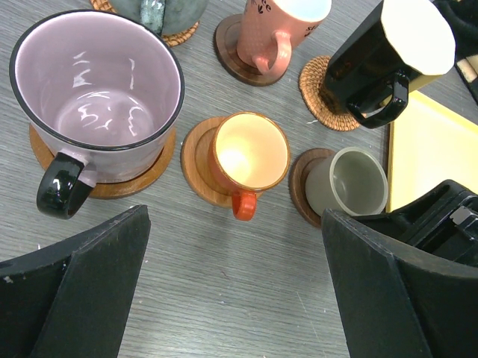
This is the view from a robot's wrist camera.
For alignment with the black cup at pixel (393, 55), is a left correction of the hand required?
No

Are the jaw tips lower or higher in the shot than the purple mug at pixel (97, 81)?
The jaw tips are lower in the shot.

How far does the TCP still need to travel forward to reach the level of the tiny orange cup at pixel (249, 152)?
Roughly 7.7 cm ahead of the tips.

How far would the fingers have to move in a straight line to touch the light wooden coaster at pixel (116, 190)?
About 12.2 cm from the light wooden coaster at pixel (116, 190).

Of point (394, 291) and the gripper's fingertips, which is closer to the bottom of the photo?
Point (394, 291) is nearer the bottom of the photo than the gripper's fingertips.

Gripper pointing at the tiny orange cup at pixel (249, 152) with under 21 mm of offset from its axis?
No

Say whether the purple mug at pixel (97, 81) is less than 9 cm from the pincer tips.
No

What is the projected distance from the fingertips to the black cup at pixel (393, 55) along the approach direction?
Something like 14.8 cm.

